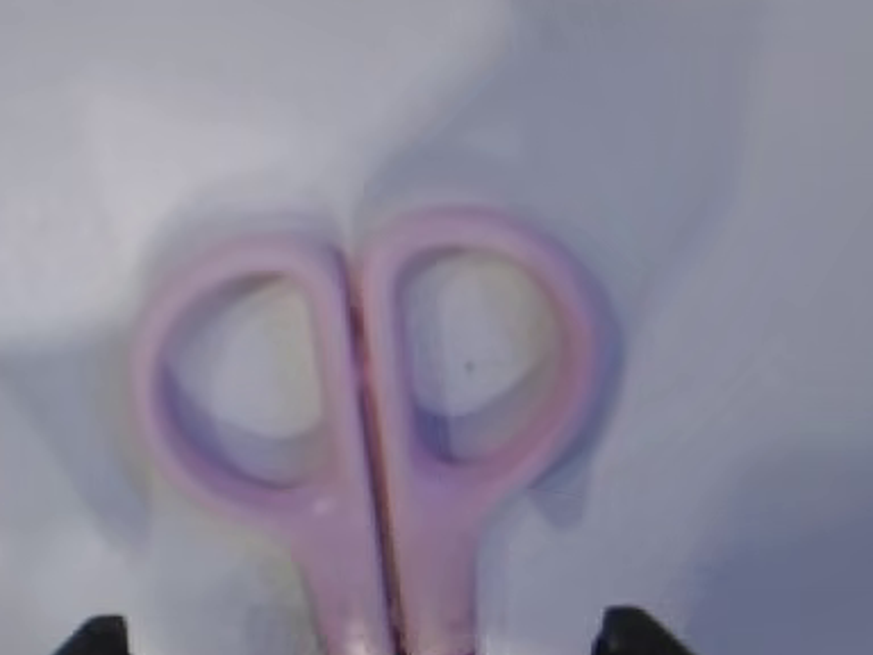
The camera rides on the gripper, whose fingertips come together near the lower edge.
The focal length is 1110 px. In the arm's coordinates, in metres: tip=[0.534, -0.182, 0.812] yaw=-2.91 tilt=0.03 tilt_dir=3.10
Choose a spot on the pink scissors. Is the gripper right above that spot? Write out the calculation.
Pink scissors: at (380, 526)
Spot straight below the gripper: (351, 570)
Offset right in the picture ≈ 0.004 m
Offset up in the picture ≈ 0.004 m
Picture right, in the arm's axes = (cos(yaw), sin(yaw)) = (cos(-2.91), sin(-2.91)) = (-0.973, -0.230)
Picture up, in the arm's axes = (-sin(yaw), cos(yaw)) = (0.230, -0.973)
Move = offset right × picture right + offset up × picture up = 0.004 × (-0.973, -0.230) + 0.004 × (0.230, -0.973) = (-0.003, -0.005) m
Goal = tip + move = (0.534, -0.182) + (-0.003, -0.005) = (0.531, -0.187) m
Length of the move = √((-0.003)² + (-0.005)²) = 0.006 m
Lined up (within 0.02 m)? 0.006 < 0.02, so yes
